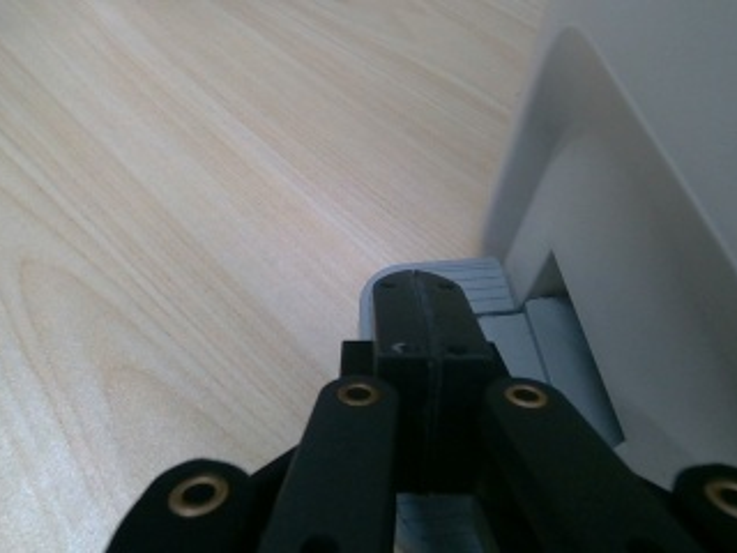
Question: Find the distance between the point at (171, 81) and the camera.
Answer: about 18.3 cm

Question: If I drew a straight line from the point at (259, 289) to the point at (171, 365), how long would it be?
Answer: about 2.9 cm

Question: ok so the point at (65, 399) and the point at (259, 289), which one is further away from the camera in this shot
Answer: the point at (259, 289)

